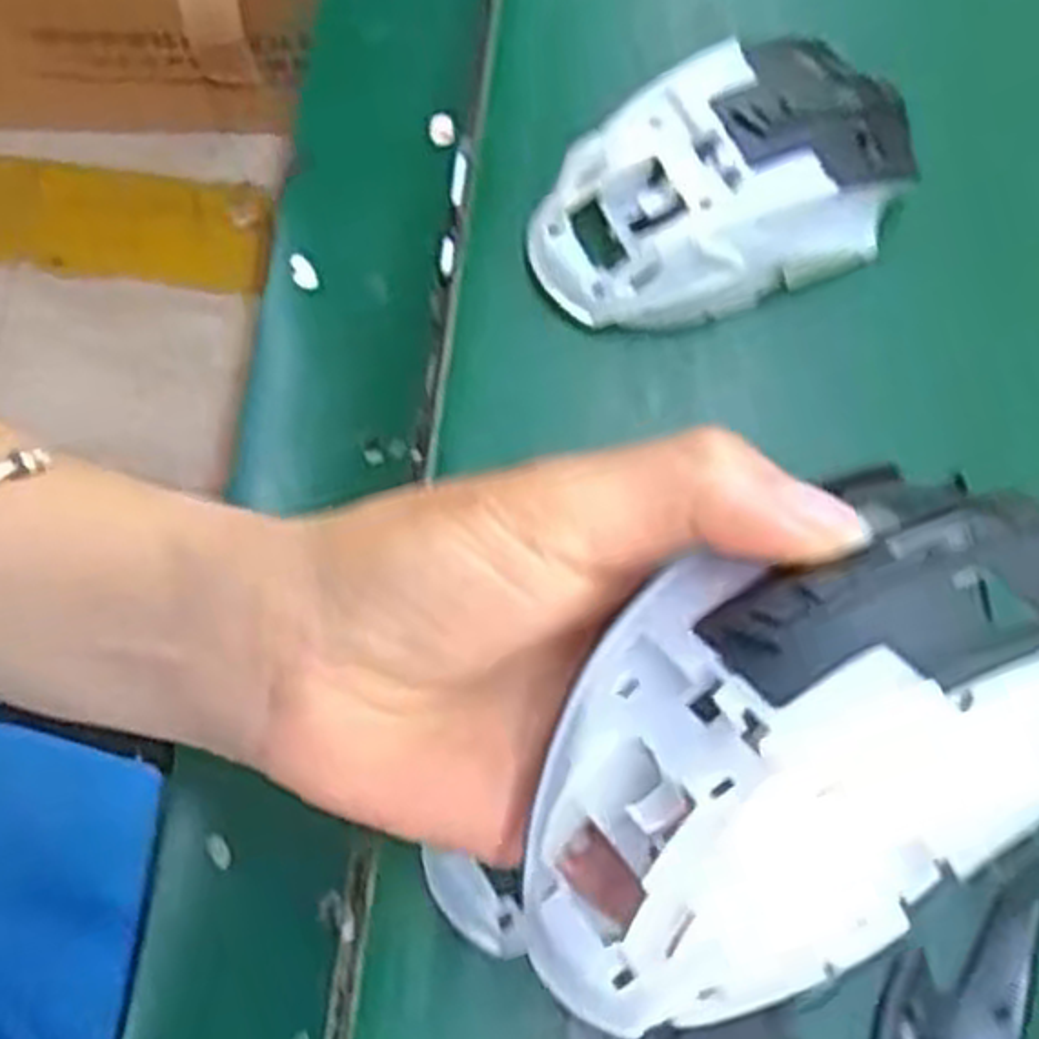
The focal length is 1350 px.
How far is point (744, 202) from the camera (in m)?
0.368
